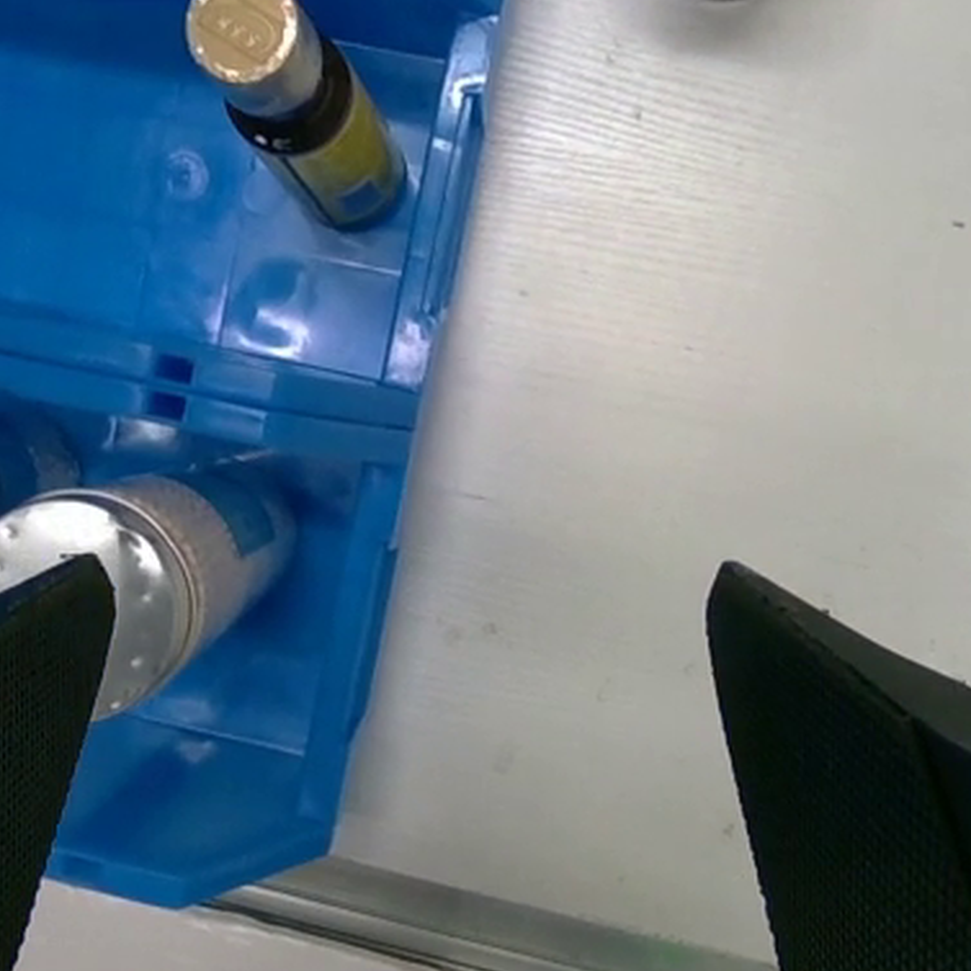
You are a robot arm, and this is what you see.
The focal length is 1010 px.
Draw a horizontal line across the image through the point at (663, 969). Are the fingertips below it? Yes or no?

No.

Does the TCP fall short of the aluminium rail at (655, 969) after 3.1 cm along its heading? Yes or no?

No.

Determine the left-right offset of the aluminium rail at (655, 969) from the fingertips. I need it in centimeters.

Right: 9.0 cm.

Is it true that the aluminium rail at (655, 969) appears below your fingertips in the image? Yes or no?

Yes.

